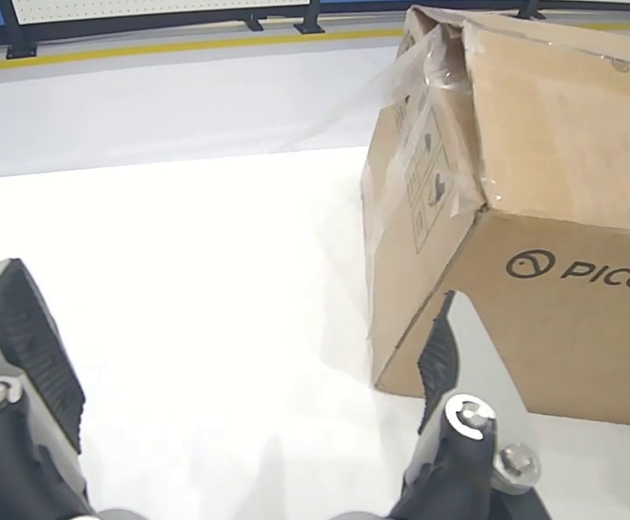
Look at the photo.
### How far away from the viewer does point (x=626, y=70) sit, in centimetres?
23.4

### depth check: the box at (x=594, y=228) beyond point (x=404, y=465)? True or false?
false

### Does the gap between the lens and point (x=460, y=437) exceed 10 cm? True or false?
false

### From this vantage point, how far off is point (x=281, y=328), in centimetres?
31.5

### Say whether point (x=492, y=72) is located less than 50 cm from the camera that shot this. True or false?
true

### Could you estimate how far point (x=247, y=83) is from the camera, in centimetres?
183.7

